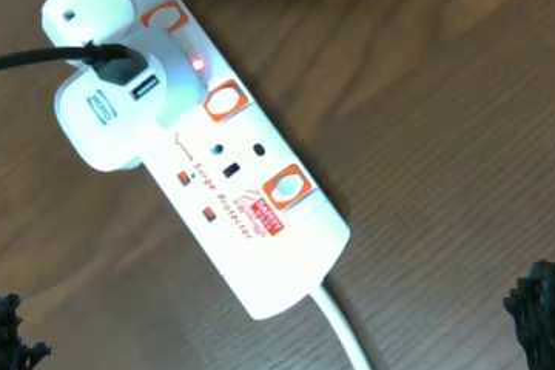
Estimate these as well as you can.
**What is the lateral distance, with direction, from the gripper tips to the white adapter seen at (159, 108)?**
4.2 centimeters to the left

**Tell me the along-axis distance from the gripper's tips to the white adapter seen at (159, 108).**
around 14.1 centimeters

